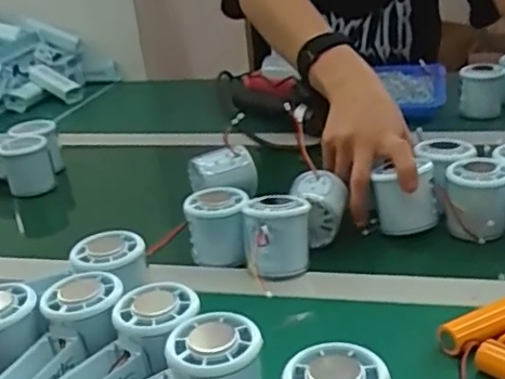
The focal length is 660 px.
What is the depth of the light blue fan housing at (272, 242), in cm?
56.9
